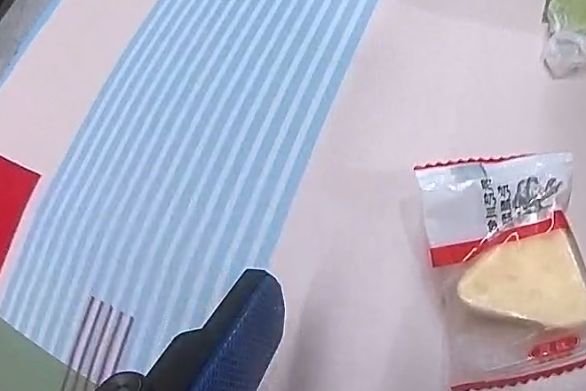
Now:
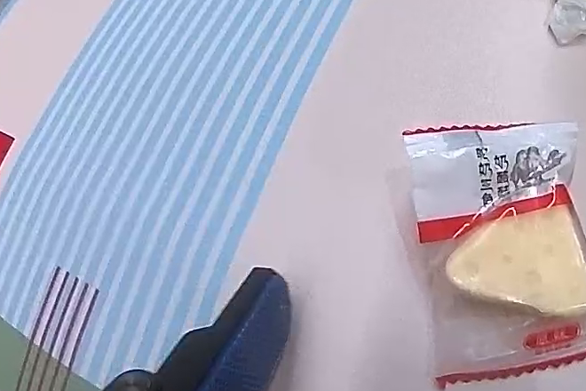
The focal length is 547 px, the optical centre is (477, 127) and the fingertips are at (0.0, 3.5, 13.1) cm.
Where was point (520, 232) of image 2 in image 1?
[522, 255]
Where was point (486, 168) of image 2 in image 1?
[490, 197]
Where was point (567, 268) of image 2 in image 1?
[566, 285]
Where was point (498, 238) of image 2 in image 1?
[503, 260]
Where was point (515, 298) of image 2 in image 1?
[520, 313]
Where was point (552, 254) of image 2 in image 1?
[552, 273]
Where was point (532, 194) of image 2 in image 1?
[532, 220]
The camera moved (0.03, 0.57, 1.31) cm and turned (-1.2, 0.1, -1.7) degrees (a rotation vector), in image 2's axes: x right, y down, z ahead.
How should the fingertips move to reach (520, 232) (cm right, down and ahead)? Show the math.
Same point in image 1: (522, 255)
Lens distortion: too large to triangulate
Depth by eye ≈ 12.1 cm
Right of the camera = (x - centre x) * depth / focal length = (520 - 477) * 12.1 / 547 = 1.0 cm
Down from the camera = (y - centre y) * depth / focal length = (232 - 127) * 12.1 / 547 = 2.3 cm
From the fingertips = (right, down, depth) - fingertips = (1.0, 2.3, 12.1) - (0.0, 3.5, 13.1) = (1.0, -1.2, -1.0) cm
Between the fingers? maybe
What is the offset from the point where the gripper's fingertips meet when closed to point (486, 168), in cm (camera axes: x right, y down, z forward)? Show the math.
Same point in image 1: (490, 197)
Lens distortion: small
Corrected for the turn = (490, 197) rotated by (1.2, -0.1, 1.7) degrees = (487, 186)
Parallax in y = 186 - 168 = 18 px
Pixels from centre = 186 - 127 = 59 px
Depth = (focal length * move down - pixels from centre * move ahead) / parallax = (547 * 0.57 - 59 * 1.31) / 18 = (311.79 - 77.29) / 18 = 234.5 / 18 = 13.0 cm
Right of the camera = (x - centre x) * depth / focal length = (486 - 477) * 13.0 / 547 = 0.2 cm
Down from the camera = (y - centre y) * depth / focal length = (168 - 127) * 13.0 / 547 = 1.0 cm
From the fingertips = (right, down, depth) - fingertips = (0.2, 1.0, 13.0) - (0.0, 3.5, 13.1) = (0.2, -2.5, -0.1) cm
Between the fingers? no
